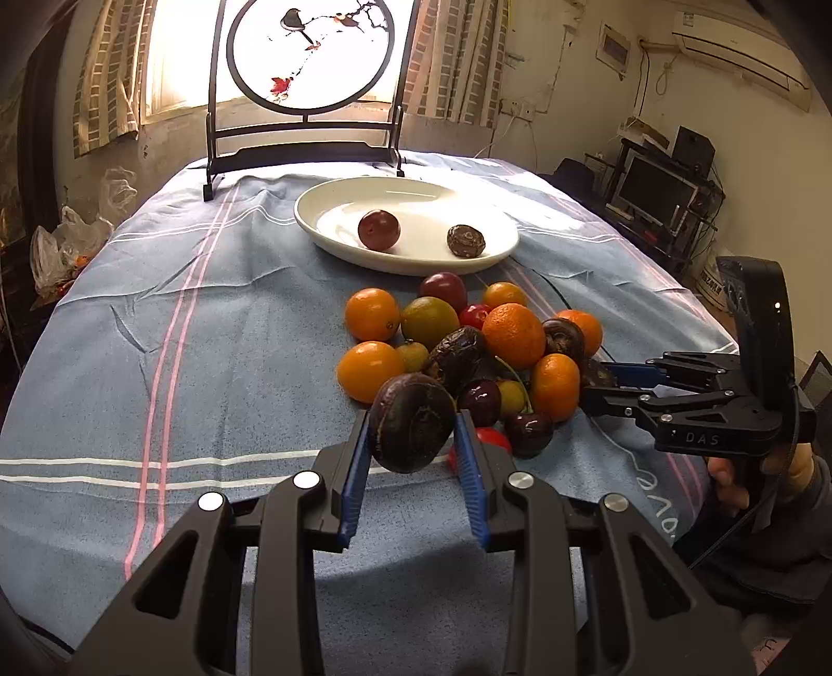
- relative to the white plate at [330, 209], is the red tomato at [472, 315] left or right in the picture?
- Right
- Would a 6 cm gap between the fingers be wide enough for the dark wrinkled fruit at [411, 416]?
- Yep
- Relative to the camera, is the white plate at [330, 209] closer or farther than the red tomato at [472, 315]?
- Farther
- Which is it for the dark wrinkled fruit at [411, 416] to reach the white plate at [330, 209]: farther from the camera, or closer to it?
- Farther
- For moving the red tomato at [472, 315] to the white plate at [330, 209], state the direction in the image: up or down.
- Up
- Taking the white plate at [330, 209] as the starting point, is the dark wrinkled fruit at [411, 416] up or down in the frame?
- Down
